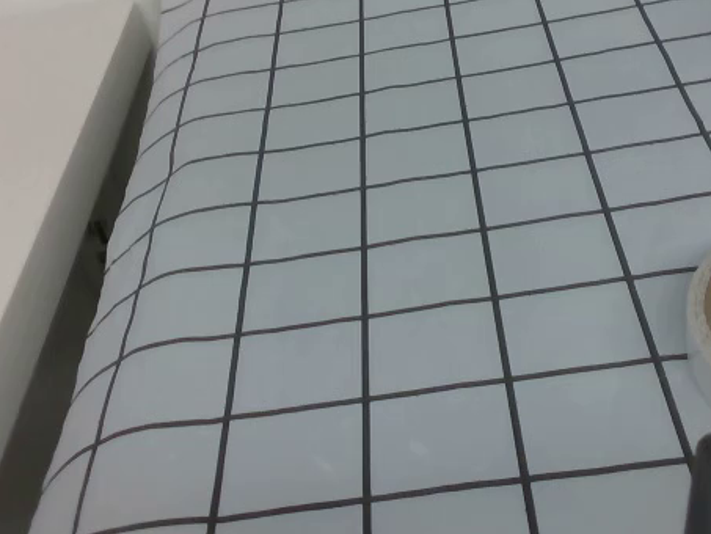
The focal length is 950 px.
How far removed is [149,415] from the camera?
0.326 m

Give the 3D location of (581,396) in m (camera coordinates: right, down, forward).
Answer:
(0.071, 0.040, 0.296)

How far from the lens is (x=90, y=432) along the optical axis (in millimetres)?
329

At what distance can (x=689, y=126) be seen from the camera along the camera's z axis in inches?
15.43

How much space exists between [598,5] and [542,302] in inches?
8.70

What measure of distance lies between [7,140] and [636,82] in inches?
12.35

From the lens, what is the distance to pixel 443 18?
0.506 m

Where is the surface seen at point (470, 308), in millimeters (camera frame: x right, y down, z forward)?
(40, 15, 334)

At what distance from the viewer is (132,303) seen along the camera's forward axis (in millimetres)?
378

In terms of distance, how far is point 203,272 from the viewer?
1.242 feet

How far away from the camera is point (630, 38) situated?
455 mm

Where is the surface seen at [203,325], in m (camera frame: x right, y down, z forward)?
(-0.056, 0.022, 0.355)

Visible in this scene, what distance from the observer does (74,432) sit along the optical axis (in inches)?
13.15

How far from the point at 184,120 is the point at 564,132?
0.188 metres

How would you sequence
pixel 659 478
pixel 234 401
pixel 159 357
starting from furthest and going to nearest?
pixel 159 357 > pixel 234 401 > pixel 659 478

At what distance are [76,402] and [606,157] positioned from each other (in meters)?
0.226

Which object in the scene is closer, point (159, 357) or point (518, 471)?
point (518, 471)

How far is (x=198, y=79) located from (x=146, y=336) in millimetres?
192

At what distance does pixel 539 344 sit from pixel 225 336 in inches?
4.44

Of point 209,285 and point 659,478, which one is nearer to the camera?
point 659,478

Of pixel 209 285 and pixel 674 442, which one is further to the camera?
pixel 209 285

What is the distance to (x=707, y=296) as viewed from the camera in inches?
11.70

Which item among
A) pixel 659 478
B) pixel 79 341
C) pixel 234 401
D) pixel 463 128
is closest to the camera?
pixel 659 478
